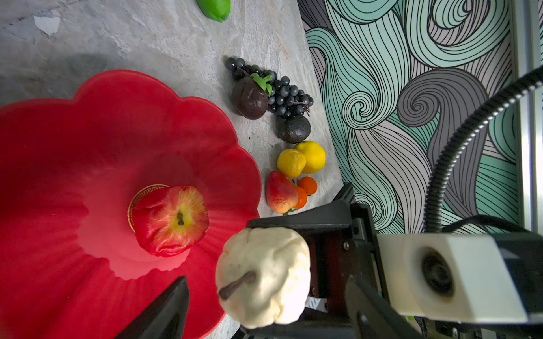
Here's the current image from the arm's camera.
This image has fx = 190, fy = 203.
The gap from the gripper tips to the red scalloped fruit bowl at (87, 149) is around 19.3 cm.
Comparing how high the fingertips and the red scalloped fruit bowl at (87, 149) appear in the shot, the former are lower.
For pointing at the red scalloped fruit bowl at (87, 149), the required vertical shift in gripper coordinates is up.
